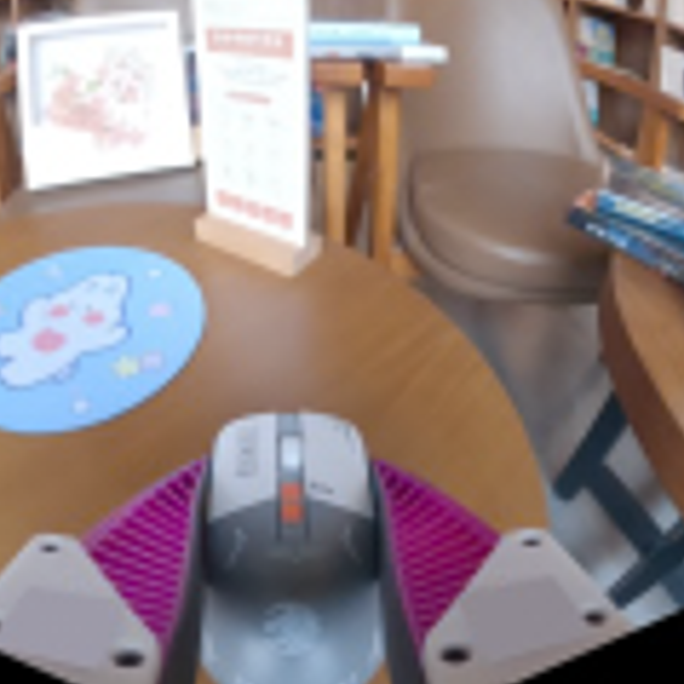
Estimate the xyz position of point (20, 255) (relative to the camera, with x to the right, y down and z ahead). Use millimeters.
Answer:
(-291, -71, 386)

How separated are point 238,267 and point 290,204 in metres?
0.068

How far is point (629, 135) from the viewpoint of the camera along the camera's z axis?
2331 mm

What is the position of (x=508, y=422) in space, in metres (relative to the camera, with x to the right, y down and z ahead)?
(0.101, 0.051, 0.293)

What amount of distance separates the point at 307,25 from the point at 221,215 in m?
0.188

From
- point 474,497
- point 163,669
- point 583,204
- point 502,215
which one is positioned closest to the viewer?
point 163,669

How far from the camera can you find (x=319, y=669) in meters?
0.125

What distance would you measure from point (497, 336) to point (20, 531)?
4.058 ft

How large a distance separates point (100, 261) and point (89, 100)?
48.3 cm

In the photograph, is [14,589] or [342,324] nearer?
[14,589]

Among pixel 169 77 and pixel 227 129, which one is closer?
pixel 227 129

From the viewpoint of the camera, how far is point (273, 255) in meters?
0.391

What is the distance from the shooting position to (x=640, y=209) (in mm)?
446

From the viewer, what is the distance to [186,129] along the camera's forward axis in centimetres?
76.1

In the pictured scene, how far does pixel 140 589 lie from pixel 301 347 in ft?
0.816

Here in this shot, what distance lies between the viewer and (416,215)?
0.748 m

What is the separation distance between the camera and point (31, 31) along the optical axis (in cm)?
58.0

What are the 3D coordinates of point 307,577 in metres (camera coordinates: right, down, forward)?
(-0.008, 0.061, 0.120)

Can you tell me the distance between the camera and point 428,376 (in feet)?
1.046

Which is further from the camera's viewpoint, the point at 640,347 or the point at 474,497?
the point at 640,347

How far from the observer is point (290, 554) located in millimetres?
119

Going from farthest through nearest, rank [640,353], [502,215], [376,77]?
[502,215]
[376,77]
[640,353]

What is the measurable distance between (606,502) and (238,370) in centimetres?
70.2
